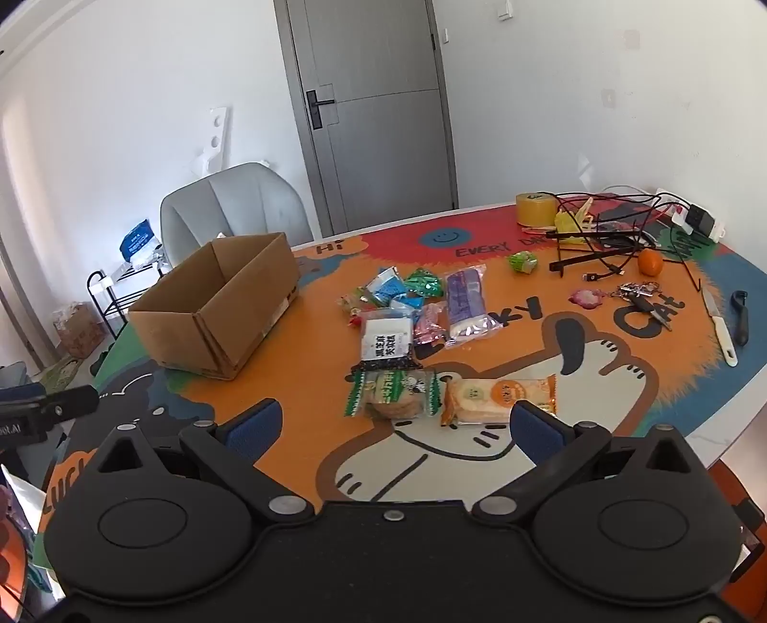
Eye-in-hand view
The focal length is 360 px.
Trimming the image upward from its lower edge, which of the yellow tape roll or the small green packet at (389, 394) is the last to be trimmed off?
the yellow tape roll
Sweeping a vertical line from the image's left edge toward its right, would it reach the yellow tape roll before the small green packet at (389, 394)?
no
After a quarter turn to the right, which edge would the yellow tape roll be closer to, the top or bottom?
bottom
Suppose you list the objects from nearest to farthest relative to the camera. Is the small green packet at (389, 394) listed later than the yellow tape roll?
no
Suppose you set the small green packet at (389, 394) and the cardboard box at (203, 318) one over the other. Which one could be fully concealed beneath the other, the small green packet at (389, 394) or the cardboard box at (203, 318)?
the small green packet
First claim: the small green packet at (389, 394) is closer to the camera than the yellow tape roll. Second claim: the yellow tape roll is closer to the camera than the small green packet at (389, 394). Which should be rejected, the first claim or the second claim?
the second claim
